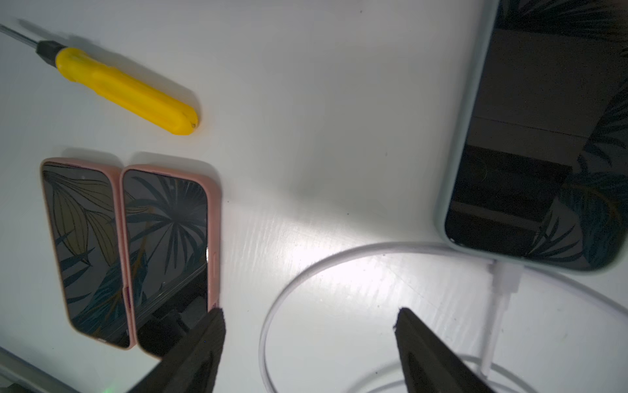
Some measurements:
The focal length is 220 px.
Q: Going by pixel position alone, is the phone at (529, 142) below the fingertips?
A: no
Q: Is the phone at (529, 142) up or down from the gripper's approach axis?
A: up
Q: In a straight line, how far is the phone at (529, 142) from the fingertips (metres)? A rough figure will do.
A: ~0.12 m
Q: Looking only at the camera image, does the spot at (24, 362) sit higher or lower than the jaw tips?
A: lower
